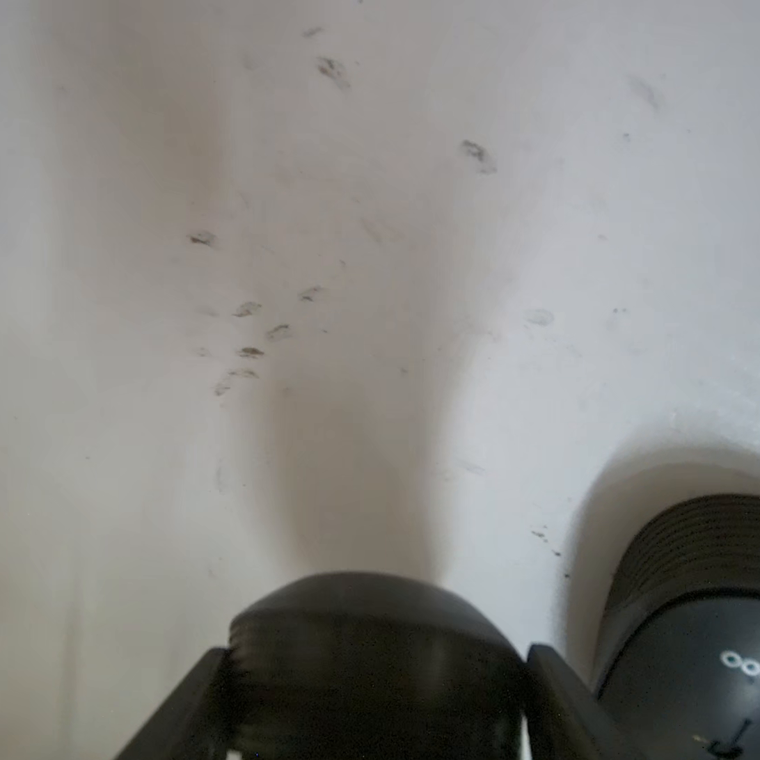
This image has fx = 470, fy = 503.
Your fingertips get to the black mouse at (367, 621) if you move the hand 0.1 cm to the left, 2.4 cm up and 0.7 cm back.
